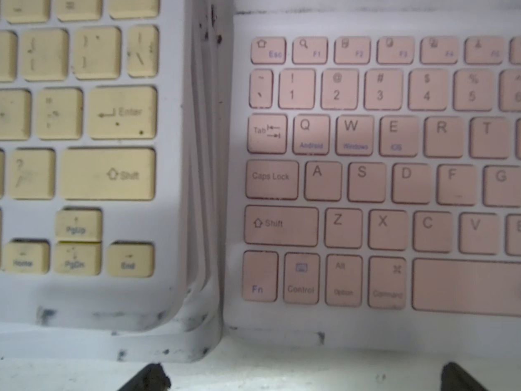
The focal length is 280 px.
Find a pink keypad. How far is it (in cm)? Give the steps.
Location: (465, 180)
Edges: (466, 33), (466, 312)
Size in pixels = 312 - 33 = 279 px
Actual size ≈ 10.5 cm
Depth = focal length · actual size / size in pixels = 280 · 10.5 / 279 = 10.5 cm
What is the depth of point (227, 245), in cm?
11.7
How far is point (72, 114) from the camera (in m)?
0.091
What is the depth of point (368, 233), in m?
0.115
